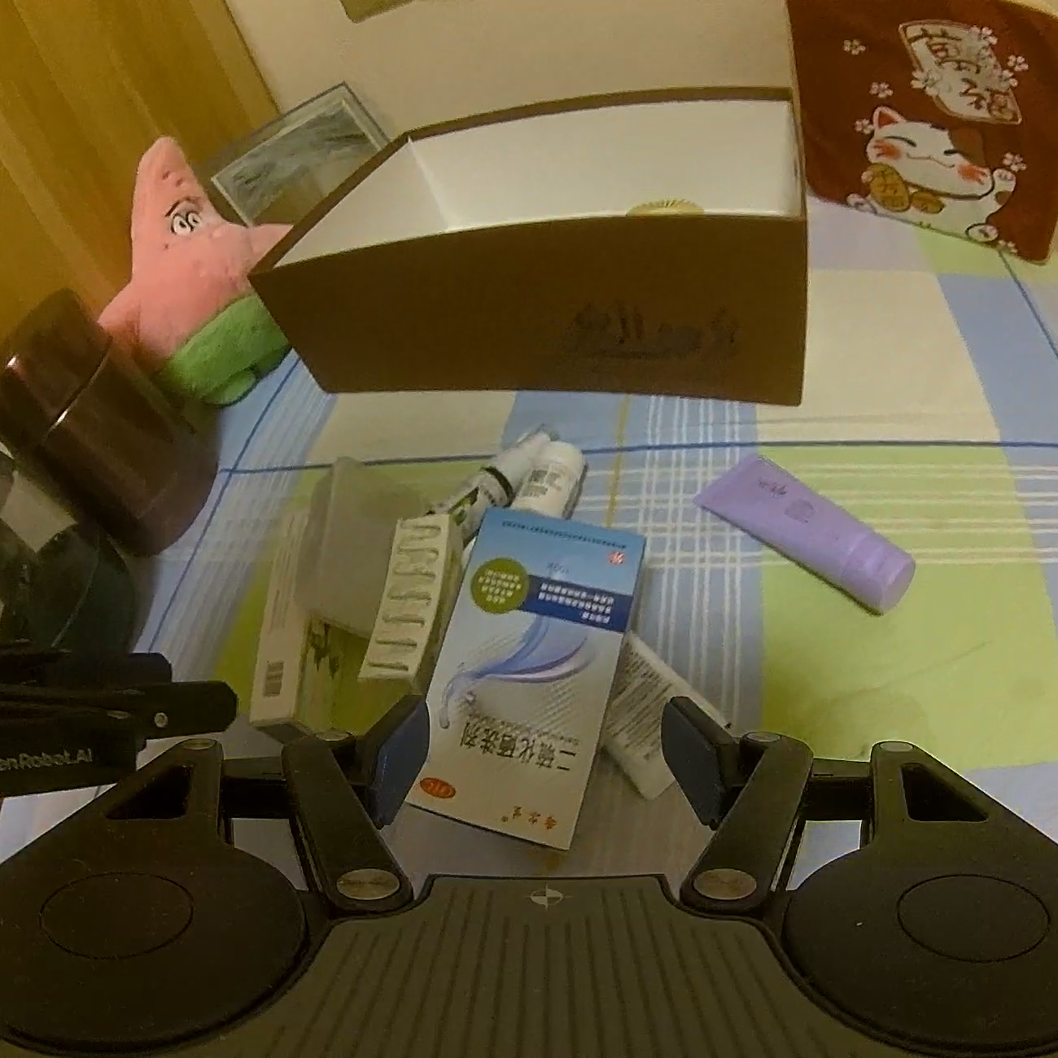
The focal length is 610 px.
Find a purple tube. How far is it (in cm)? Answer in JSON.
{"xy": [806, 529], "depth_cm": 25.0}
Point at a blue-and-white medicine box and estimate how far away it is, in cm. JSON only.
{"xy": [538, 649], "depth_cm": 21.4}
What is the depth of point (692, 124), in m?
0.376
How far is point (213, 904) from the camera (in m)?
0.049
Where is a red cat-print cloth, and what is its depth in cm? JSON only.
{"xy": [931, 123], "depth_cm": 29.7}
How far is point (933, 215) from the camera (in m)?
0.359
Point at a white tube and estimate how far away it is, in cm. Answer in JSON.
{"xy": [645, 717], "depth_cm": 24.1}
